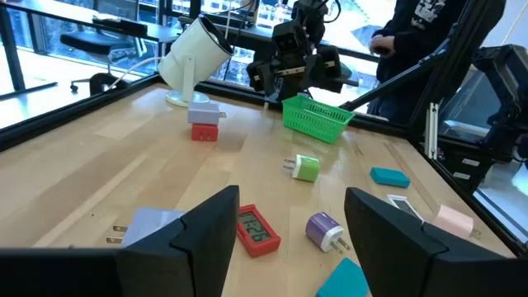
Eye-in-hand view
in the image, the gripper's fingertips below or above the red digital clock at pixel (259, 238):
above
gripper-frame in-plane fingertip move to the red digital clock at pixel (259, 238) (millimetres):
left by 18; down by 132
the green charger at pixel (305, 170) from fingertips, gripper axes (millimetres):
right by 51; down by 119; forward by 294
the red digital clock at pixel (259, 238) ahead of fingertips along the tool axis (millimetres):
142
